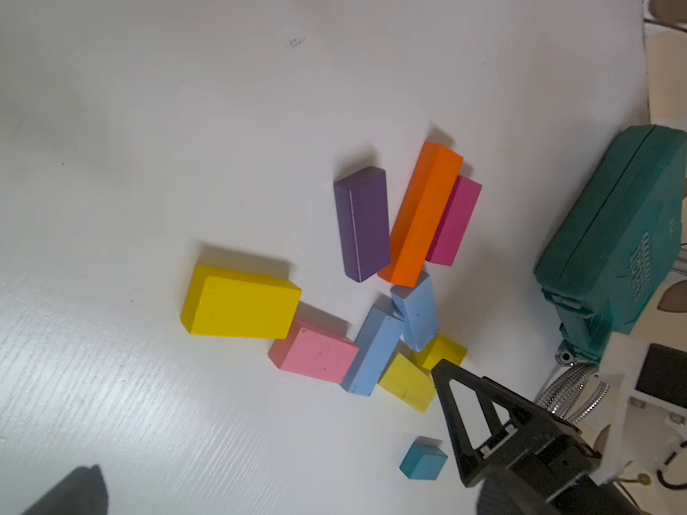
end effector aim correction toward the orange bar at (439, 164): Right by 0.093 m / up by 0.031 m
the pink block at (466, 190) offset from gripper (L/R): Right by 0.121 m
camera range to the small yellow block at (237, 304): 0.196 m
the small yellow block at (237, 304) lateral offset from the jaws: Left by 0.028 m
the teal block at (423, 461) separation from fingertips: 0.343 m
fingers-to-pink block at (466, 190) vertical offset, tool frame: Up by 0.010 m
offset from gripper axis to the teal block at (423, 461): Right by 0.130 m / down by 0.247 m
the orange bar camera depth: 0.248 m
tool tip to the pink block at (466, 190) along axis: 0.203 m
